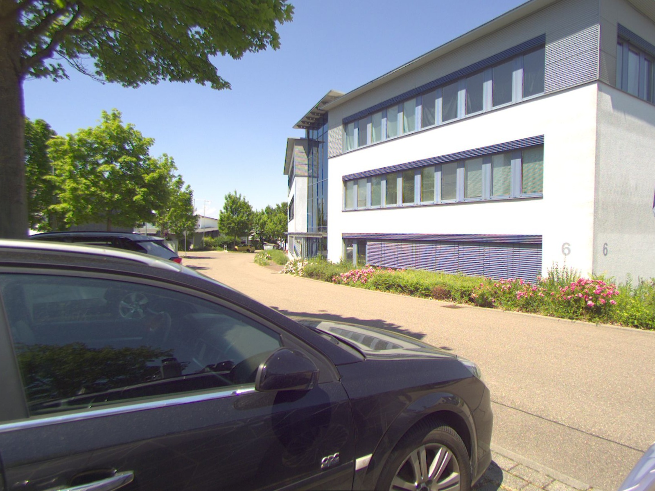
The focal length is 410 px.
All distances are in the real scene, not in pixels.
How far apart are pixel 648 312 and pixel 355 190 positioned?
16251mm

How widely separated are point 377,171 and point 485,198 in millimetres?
6909

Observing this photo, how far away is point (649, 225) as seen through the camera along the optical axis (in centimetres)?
1366

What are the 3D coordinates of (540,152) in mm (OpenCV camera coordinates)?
(7222, -3016, 13481)

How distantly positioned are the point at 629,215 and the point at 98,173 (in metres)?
24.1

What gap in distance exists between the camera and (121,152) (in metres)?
22.8

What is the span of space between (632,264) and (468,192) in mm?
6049

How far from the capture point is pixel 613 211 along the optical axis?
1230 cm

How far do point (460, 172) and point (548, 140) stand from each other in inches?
150

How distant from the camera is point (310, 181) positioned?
108 feet

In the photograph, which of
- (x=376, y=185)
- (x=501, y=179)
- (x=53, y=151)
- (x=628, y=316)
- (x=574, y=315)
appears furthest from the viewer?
(x=53, y=151)

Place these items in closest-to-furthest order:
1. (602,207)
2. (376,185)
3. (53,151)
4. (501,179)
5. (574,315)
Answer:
1. (574,315)
2. (602,207)
3. (501,179)
4. (376,185)
5. (53,151)

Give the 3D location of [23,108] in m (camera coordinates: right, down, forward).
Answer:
(-3.24, -1.41, 4.45)

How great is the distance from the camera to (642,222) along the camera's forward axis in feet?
43.9

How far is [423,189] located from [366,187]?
13.9 ft

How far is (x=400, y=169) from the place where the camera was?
1947cm

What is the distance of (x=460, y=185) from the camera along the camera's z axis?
16336mm

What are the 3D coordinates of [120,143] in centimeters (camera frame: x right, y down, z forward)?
(-1167, -558, 2336)

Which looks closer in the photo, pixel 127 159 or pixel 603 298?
pixel 603 298

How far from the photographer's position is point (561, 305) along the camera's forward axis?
9229 millimetres

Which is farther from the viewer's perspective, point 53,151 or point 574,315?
point 53,151

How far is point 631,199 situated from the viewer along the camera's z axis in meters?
12.9

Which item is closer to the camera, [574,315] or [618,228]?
[574,315]
